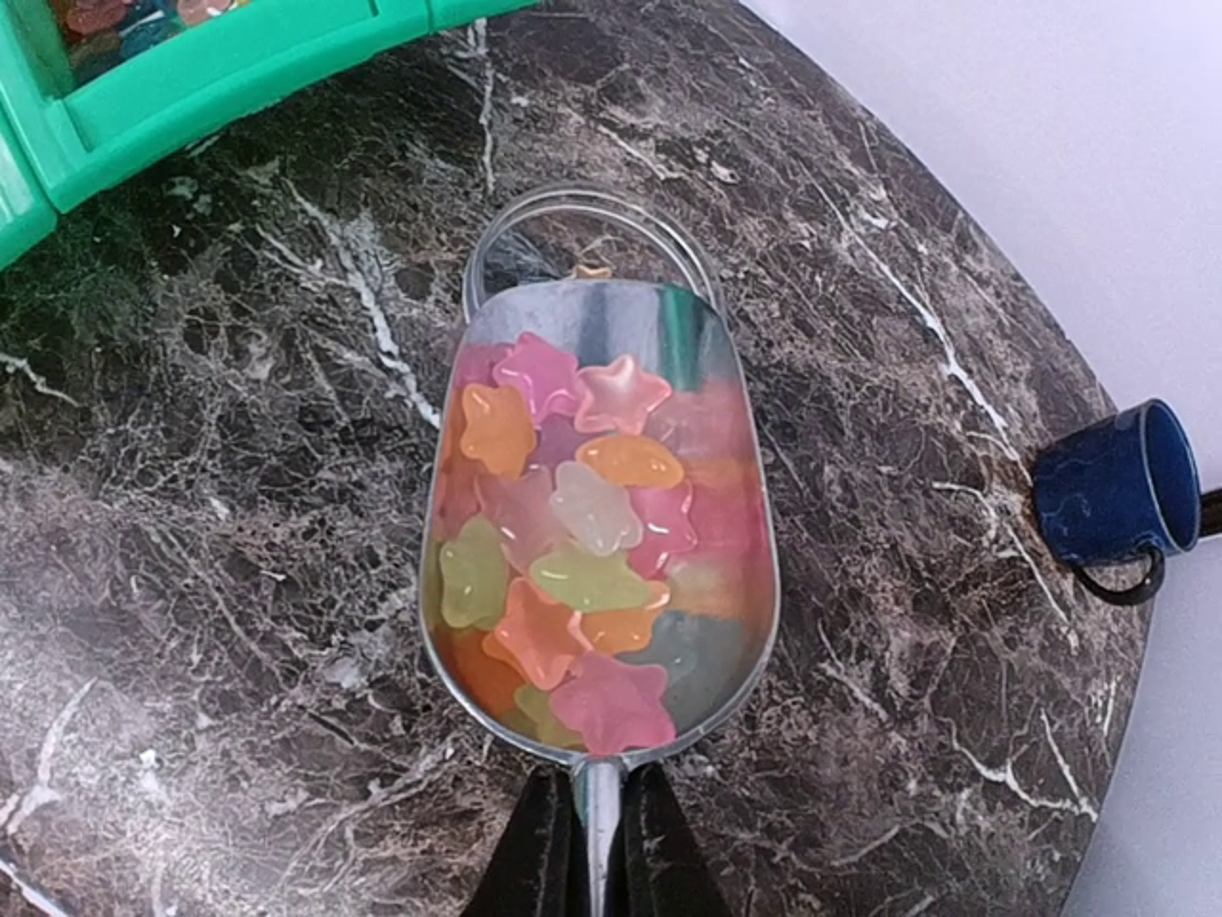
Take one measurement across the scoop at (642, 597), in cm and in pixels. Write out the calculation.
Real span: about 5.8 cm
Opposite edges: (422, 597), (778, 597)
Span in the image = 778 - 422 = 356 px
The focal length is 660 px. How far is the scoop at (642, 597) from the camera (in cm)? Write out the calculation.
Depth = focal length * real span / span in the image = 660 * 5.8 / 356 = 10.8 cm
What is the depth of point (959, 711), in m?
0.27
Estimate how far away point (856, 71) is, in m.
0.40
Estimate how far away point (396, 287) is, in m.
0.24
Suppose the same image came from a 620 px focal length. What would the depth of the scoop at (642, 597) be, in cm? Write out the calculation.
Depth = focal length * real span / span in the image = 620 * 5.8 / 356 = 10.1 cm
